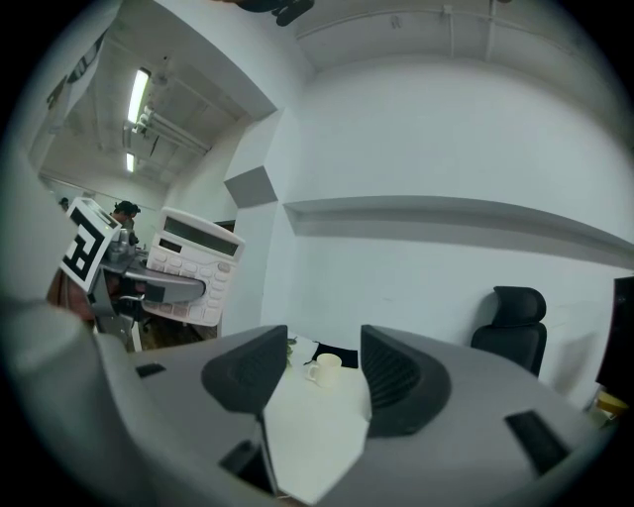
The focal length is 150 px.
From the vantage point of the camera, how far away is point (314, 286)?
821mm

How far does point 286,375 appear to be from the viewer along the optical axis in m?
0.430

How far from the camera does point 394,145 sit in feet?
1.911

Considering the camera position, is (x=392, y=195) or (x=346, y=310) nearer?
(x=392, y=195)

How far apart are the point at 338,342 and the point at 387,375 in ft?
2.465

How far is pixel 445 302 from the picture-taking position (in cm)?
53.7

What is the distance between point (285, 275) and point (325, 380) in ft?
1.960

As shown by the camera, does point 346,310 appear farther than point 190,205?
No

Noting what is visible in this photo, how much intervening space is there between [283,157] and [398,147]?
622mm

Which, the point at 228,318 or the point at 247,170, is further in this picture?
the point at 228,318

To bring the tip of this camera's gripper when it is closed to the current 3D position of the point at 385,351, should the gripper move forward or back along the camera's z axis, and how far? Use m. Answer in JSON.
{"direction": "back", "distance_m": 0.031}

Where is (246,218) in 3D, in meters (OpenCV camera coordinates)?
(-0.490, -0.211, 0.903)

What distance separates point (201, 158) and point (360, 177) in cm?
318.8

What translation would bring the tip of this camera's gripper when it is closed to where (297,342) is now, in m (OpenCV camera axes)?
(-0.115, 0.417, 0.587)

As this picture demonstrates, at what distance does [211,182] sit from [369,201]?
6.266 ft

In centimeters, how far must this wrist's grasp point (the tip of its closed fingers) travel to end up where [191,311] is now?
19.1

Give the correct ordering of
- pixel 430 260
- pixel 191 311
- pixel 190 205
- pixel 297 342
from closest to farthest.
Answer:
1. pixel 191 311
2. pixel 430 260
3. pixel 297 342
4. pixel 190 205

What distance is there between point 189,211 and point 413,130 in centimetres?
261.5

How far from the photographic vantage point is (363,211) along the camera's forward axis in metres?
0.777

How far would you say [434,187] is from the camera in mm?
488

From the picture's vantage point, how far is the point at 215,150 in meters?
1.824

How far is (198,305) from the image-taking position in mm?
171

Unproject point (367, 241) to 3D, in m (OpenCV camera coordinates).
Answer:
(0.231, -0.049, 0.742)

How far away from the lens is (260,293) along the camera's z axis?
729mm

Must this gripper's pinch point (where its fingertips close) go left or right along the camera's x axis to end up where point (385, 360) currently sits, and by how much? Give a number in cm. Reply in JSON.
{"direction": "right", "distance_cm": 4.6}

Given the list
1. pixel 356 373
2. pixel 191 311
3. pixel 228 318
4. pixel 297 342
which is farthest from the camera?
pixel 228 318

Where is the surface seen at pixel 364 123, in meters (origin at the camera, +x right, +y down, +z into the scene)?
(0.239, -0.719, 0.676)
